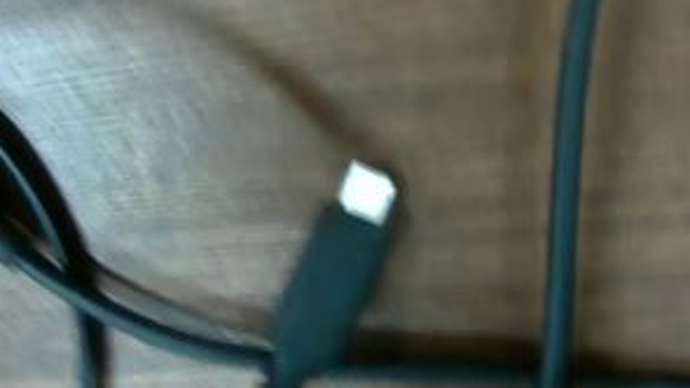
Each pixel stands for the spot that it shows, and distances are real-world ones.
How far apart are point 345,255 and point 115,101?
4.7cm

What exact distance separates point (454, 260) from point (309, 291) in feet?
0.08

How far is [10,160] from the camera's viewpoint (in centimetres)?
13.3

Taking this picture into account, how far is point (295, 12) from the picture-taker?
0.12 meters

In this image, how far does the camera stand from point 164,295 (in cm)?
13.2

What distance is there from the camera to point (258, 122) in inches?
4.83

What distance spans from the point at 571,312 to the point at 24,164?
0.314 ft

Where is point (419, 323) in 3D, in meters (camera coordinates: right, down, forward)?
(0.012, 0.021, 0.123)

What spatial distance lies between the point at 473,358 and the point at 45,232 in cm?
7.7

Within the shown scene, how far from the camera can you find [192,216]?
12.8 centimetres

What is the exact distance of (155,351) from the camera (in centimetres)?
13.4

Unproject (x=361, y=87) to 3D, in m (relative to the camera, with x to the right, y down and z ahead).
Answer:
(0.003, -0.017, 0.118)

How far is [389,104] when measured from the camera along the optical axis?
117 mm

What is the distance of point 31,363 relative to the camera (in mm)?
141

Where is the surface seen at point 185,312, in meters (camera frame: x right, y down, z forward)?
(-0.027, 0.020, 0.132)

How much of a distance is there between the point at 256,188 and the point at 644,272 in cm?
6.2

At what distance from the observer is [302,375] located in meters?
0.12
